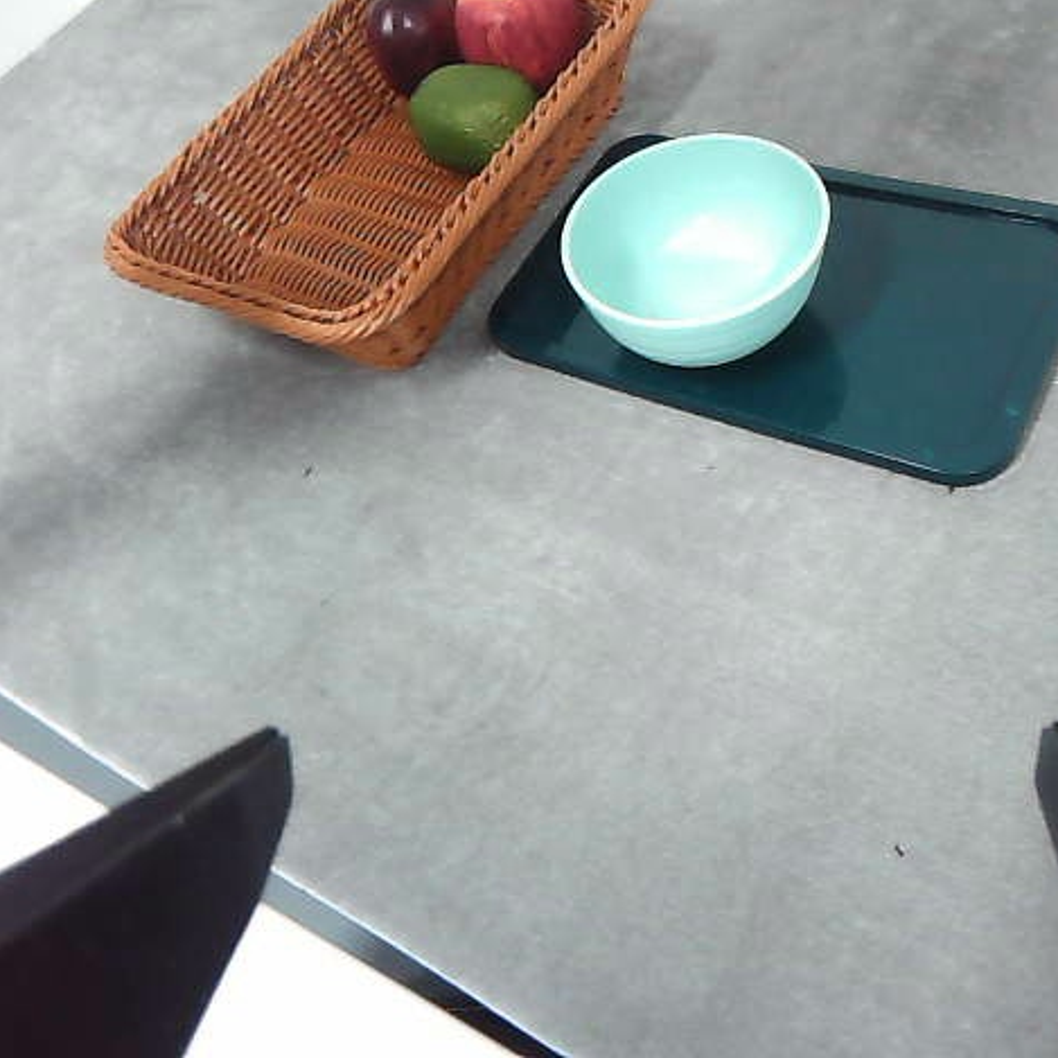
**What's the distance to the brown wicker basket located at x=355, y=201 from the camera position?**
Roughly 59.1 centimeters.

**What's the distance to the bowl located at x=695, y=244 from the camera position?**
Roughly 50.3 centimeters.

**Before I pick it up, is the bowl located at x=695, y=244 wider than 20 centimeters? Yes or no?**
No

